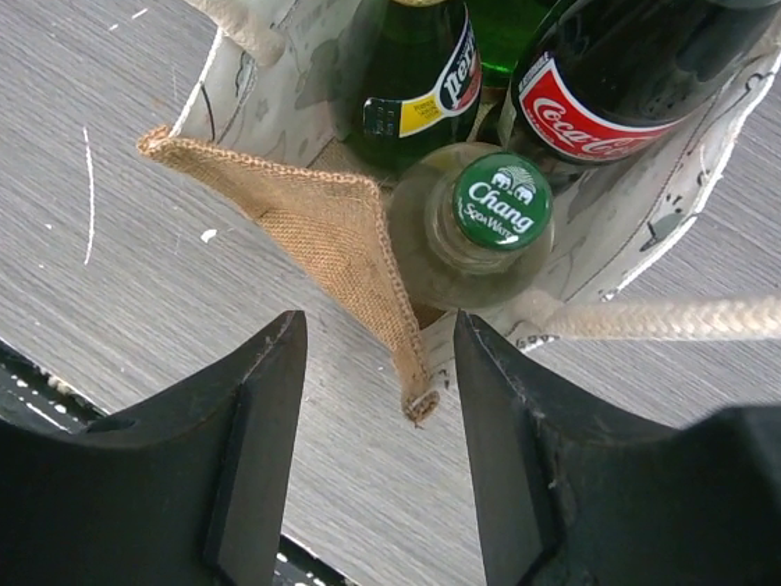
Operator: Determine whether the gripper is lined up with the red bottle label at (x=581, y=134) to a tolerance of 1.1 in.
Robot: no
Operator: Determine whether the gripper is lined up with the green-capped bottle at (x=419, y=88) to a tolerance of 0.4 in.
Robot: no
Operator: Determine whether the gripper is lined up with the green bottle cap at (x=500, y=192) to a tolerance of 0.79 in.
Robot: no
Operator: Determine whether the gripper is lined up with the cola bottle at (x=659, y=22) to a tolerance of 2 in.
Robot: no
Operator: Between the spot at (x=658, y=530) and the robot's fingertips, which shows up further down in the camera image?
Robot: the spot at (x=658, y=530)
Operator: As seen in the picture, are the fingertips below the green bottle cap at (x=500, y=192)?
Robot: yes
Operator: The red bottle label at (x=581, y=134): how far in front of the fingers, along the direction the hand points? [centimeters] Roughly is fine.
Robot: around 7 cm
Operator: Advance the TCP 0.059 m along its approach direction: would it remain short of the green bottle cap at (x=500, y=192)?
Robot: no
